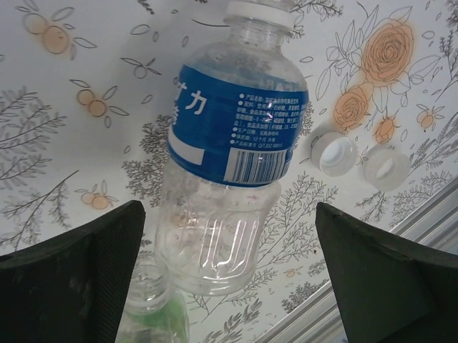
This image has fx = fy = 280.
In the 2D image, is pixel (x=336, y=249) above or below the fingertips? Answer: In the 2D image, pixel (x=336, y=249) is below the fingertips.
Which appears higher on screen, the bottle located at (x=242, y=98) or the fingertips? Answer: In the frame, the bottle located at (x=242, y=98) appears higher than the fingertips.
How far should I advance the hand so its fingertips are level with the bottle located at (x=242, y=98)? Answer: 0.5 inches in the pointing direction.
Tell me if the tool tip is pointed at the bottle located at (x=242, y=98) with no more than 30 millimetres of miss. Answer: no
